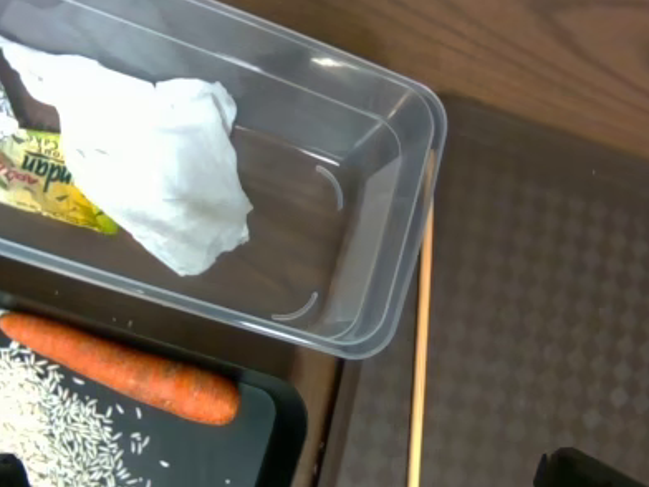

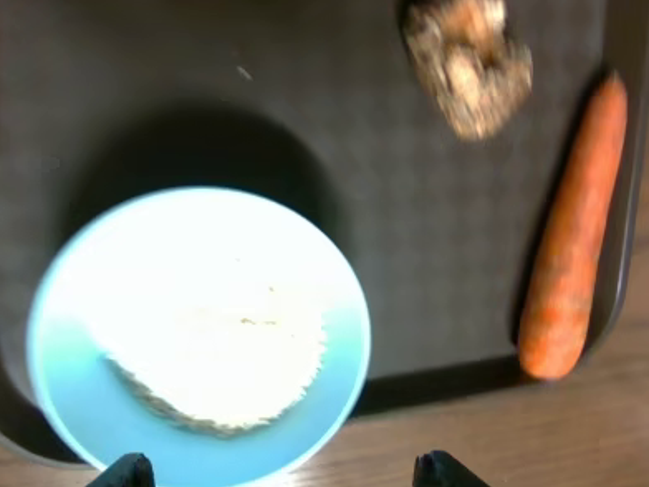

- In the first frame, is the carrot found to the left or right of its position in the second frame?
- Left
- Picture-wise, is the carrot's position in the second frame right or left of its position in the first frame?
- Right
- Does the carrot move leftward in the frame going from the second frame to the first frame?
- Yes
